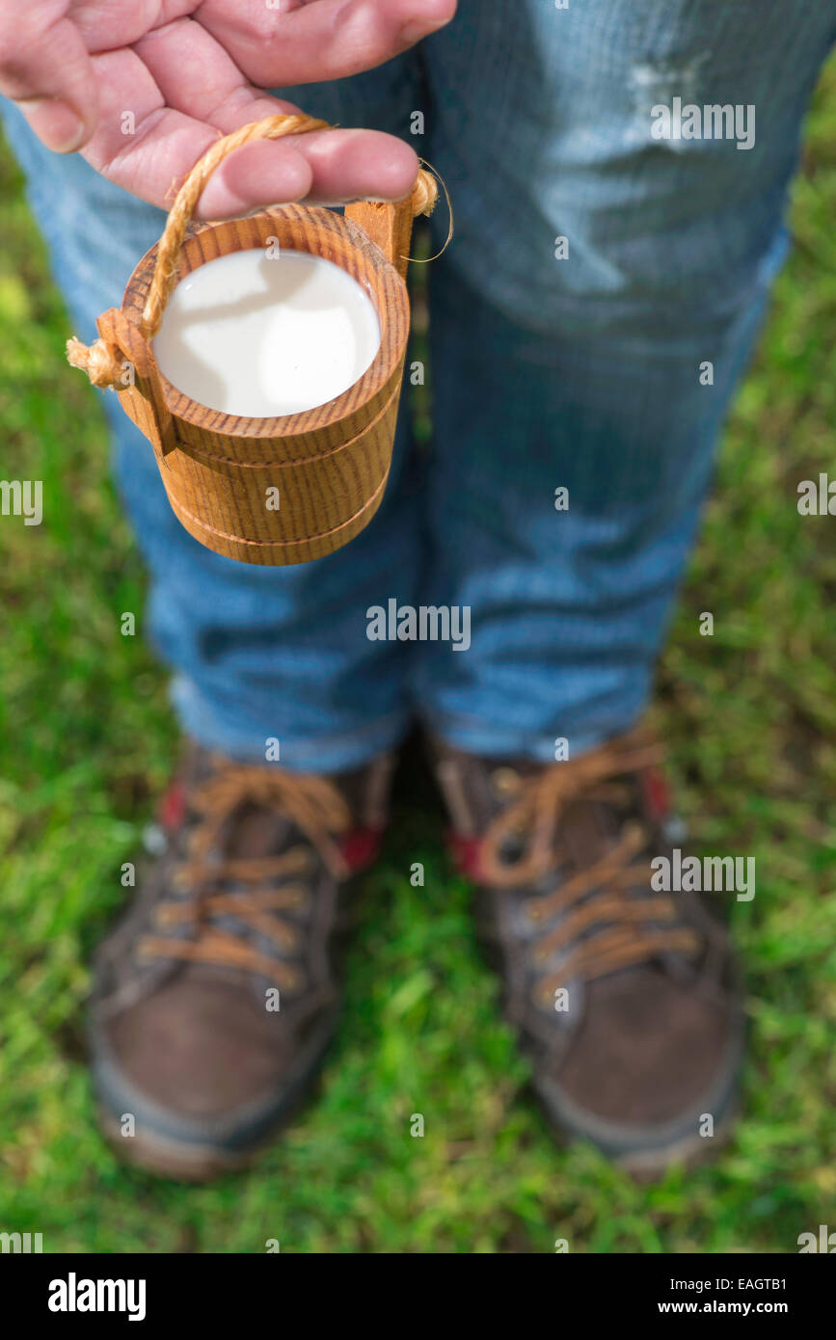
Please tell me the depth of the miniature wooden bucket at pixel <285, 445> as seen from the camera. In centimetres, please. 47.1 cm.
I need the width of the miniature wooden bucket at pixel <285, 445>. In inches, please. 3.4 in.
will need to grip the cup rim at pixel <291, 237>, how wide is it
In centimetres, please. 7.3 cm.
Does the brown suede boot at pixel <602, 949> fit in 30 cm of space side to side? Yes.
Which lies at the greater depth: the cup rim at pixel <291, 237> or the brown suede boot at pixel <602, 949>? The brown suede boot.
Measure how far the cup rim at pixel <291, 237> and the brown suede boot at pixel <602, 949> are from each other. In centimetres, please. 53.7 cm.
